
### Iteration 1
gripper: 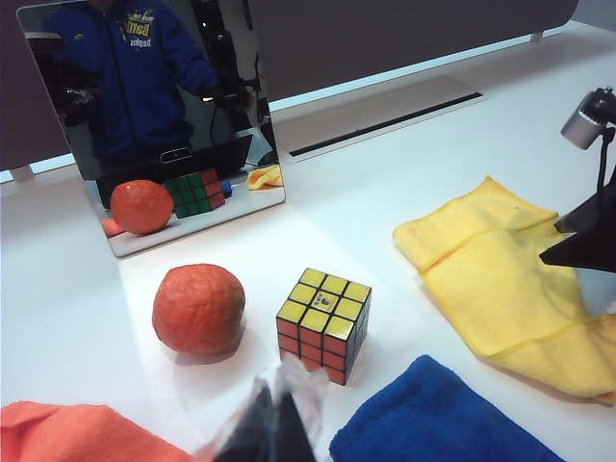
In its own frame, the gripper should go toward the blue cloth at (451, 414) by 10.1 centimetres right and 17.6 centimetres down.

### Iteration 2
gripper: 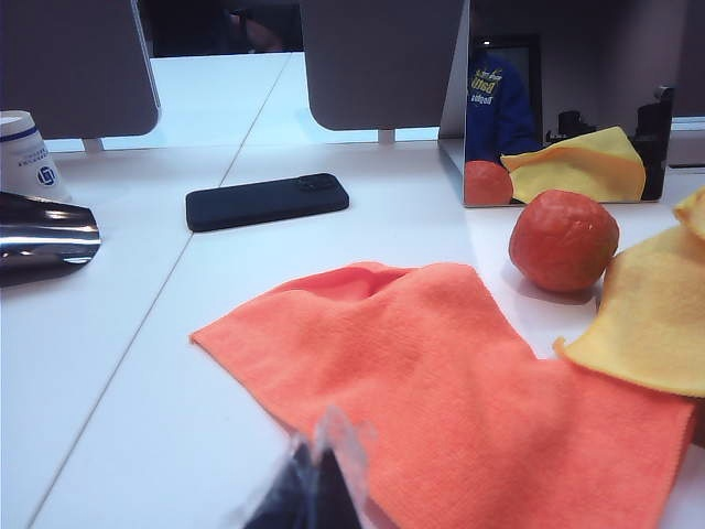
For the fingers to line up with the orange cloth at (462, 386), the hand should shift 5.6 centimetres right.
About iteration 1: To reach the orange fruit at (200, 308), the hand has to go left.
